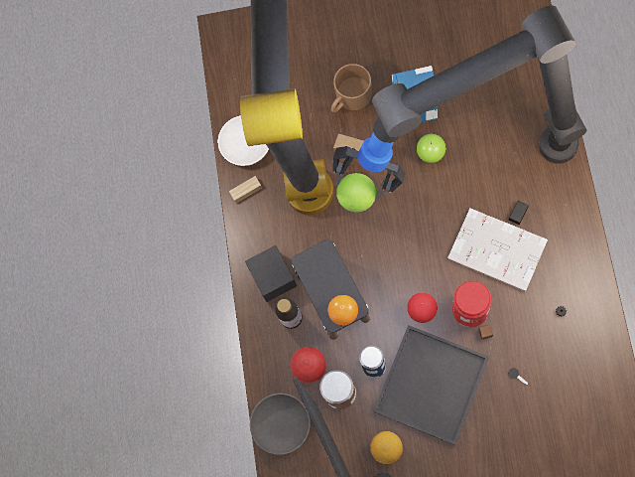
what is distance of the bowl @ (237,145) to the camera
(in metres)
about 2.69 meters
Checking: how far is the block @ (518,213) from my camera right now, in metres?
about 2.56 meters
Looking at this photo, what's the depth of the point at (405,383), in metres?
about 2.50 meters
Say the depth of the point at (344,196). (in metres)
about 2.28 meters
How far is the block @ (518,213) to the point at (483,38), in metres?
about 0.47 meters
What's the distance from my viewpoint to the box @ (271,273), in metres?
about 2.53 meters
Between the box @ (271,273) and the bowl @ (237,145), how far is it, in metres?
about 0.36 meters
